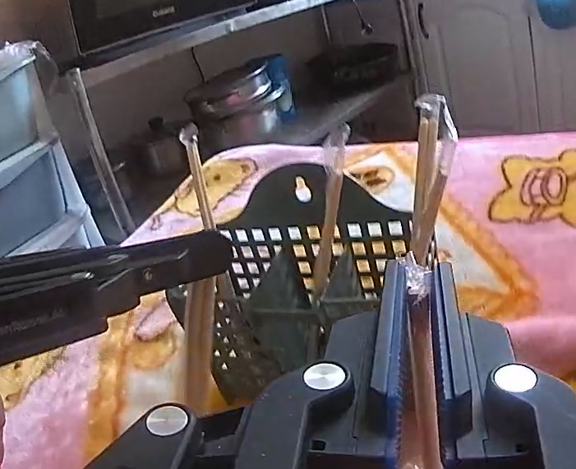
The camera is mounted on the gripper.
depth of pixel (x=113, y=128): 130.7 cm.
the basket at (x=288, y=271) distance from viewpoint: 36.6 cm.
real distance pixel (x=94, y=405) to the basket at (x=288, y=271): 23.5 cm.
